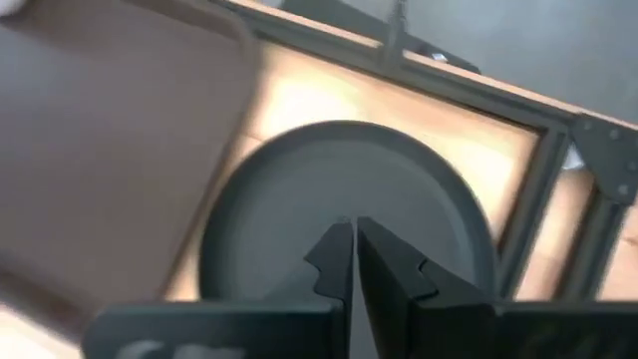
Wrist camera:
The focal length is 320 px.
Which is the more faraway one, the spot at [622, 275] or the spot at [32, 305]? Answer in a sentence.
The spot at [32, 305], it's more distant.
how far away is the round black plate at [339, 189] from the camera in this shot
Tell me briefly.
Roughly 29.9 cm from the viewpoint.
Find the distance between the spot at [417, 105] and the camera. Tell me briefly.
About 30.2 cm from the camera.
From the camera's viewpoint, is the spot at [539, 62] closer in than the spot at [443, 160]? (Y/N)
N.
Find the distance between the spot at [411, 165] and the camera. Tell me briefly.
Around 28.3 cm.
